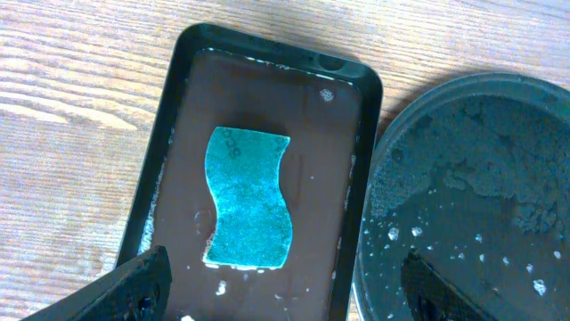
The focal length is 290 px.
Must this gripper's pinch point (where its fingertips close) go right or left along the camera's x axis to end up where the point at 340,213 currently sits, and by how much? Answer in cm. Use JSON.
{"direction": "right", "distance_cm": 5.1}

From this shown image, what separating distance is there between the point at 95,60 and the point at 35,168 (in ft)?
0.362

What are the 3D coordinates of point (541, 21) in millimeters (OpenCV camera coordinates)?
(309, -170, 349)

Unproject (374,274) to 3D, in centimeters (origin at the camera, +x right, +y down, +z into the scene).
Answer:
(8.1, 10.6, 27.2)

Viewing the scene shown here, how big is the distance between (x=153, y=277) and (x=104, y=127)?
229 mm

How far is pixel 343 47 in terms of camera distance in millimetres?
306

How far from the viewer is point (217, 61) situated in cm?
27.7

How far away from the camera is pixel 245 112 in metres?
0.276

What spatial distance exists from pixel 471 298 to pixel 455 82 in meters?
0.300

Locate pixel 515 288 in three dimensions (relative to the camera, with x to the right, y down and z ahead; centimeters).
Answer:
(23.2, 13.0, 29.2)

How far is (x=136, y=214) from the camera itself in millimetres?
232

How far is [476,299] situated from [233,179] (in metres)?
0.202

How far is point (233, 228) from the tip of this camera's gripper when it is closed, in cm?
15.4

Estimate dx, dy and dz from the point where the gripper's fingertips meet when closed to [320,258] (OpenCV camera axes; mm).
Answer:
(31, 57, 175)

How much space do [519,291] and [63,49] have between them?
0.505m

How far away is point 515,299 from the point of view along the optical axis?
291 mm

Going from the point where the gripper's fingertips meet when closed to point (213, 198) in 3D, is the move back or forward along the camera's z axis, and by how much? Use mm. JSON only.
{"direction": "forward", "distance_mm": 148}

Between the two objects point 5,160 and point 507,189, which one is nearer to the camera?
point 5,160

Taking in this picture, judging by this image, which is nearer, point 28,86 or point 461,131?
point 28,86

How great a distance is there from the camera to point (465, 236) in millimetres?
291

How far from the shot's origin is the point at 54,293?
0.790ft

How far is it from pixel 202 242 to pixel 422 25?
327 millimetres

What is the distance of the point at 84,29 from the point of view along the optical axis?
0.271m

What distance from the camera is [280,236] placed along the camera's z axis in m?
0.246
